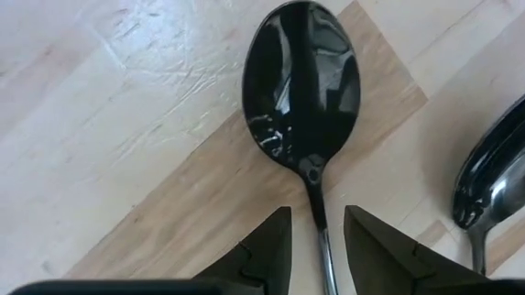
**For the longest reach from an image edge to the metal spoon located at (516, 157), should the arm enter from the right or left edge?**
Left

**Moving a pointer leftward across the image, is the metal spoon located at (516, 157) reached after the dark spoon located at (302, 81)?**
No

